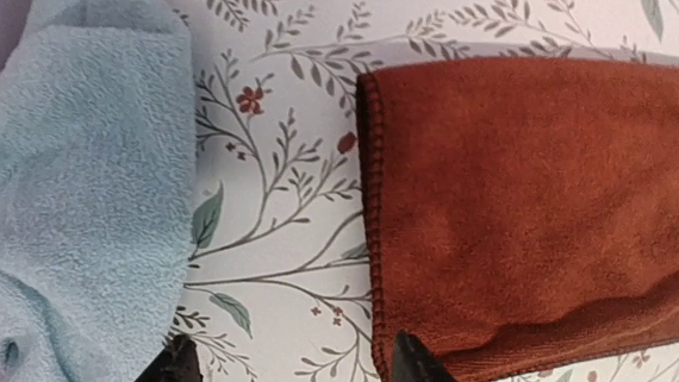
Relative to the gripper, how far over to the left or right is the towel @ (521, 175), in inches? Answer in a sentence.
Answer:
Lining my fingers up with the towel @ (521, 175) takes a sideways move of 3.8 in to the right.
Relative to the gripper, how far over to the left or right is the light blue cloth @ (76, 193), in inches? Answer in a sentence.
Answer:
Lining my fingers up with the light blue cloth @ (76, 193) takes a sideways move of 3.7 in to the left.
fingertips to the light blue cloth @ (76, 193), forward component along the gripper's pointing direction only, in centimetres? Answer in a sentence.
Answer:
The along-axis distance from the fingertips to the light blue cloth @ (76, 193) works out to 7.2 cm.
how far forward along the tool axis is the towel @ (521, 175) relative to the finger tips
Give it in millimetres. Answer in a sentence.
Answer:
To be level with the towel @ (521, 175), the gripper must still advance 72 mm.
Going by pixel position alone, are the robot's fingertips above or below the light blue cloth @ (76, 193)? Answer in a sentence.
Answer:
The robot's fingertips appear below the light blue cloth @ (76, 193) in the image.
